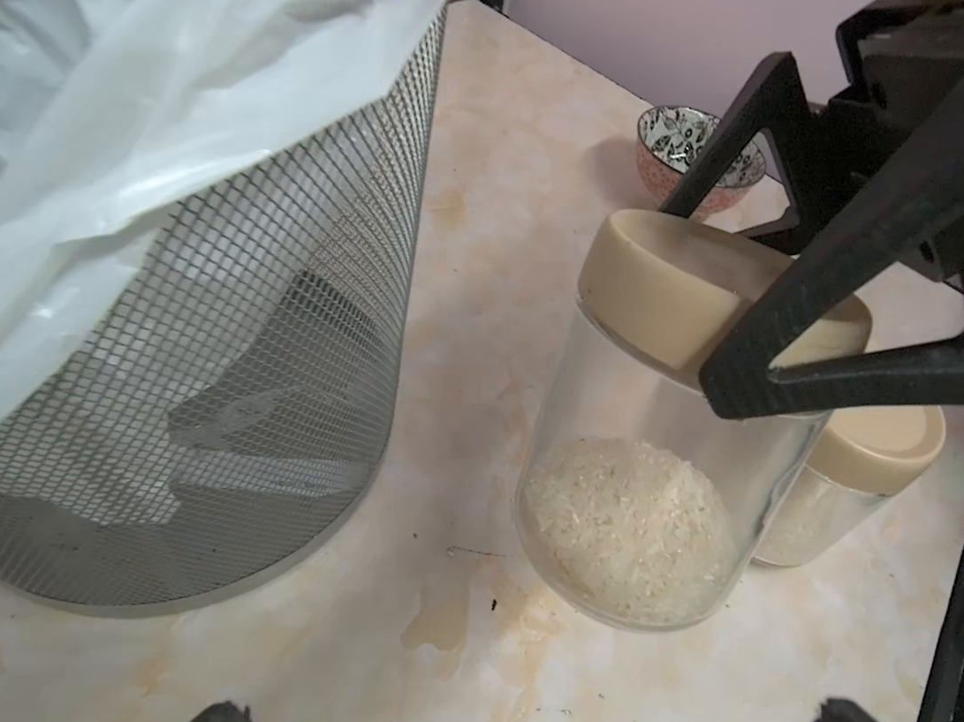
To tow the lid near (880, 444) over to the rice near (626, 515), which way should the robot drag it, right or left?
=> left
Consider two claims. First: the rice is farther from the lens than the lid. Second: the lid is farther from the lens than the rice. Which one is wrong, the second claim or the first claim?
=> the first claim
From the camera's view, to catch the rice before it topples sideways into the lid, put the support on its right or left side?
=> right
